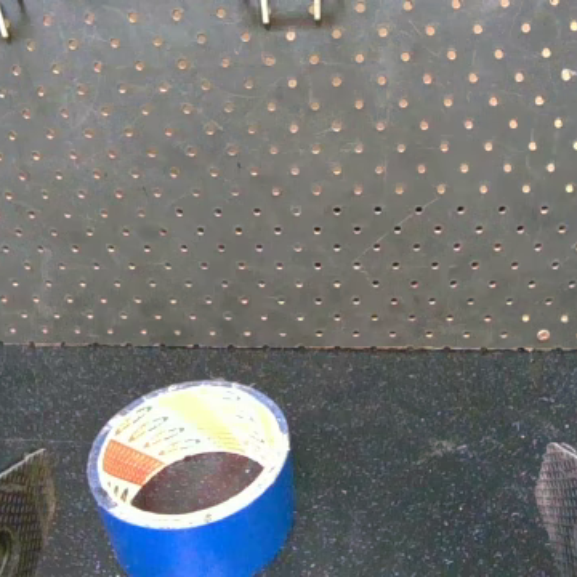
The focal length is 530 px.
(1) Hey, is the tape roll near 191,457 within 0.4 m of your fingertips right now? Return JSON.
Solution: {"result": true}
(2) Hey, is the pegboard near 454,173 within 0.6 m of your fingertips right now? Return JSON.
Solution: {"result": true}
